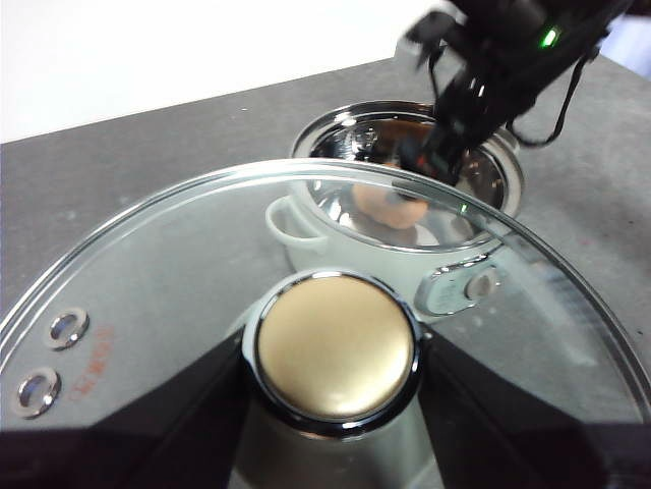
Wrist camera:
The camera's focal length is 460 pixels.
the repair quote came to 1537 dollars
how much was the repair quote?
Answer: 1537 dollars
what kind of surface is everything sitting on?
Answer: it's all on a plain dark grey surface with a white area behind it.
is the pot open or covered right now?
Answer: the pot is open, with its lid off.
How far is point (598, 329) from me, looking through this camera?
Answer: 16.9 centimeters
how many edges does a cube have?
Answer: 12 edges
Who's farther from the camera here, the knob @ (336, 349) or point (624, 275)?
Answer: point (624, 275)
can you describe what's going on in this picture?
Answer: a robot's gripper is holding a clear lid by its gold-topped knob, close to the camera. behind it, a second dark robotic gripper is reaching into a light-coloured pot that has a rounded orange-brown item inside.
